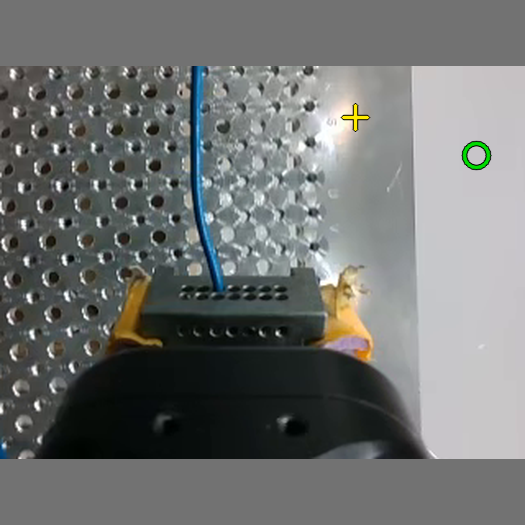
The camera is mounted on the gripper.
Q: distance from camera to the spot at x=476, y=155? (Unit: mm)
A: 307 millimeters.
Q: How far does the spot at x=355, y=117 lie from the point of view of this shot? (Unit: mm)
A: 292 millimeters.
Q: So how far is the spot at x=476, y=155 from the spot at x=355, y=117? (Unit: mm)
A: 79 millimeters.
